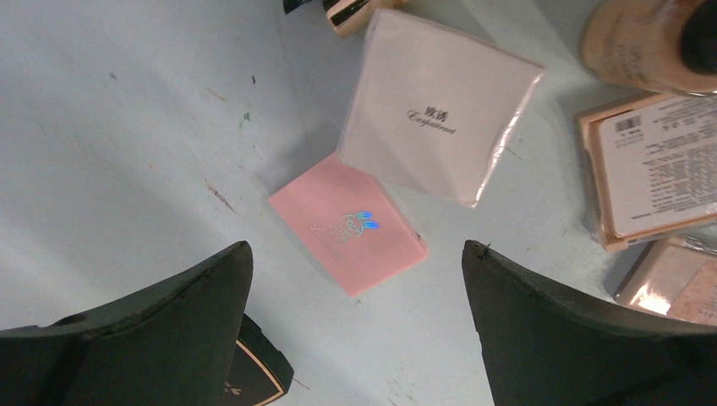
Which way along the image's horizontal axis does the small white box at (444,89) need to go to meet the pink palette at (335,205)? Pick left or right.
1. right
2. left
2. left
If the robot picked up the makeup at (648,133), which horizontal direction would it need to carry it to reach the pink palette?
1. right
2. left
2. left
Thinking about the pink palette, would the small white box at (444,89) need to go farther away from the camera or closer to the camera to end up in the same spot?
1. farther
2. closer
1. farther
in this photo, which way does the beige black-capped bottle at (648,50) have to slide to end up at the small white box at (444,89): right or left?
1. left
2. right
1. left
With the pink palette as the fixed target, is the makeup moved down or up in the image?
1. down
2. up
1. down
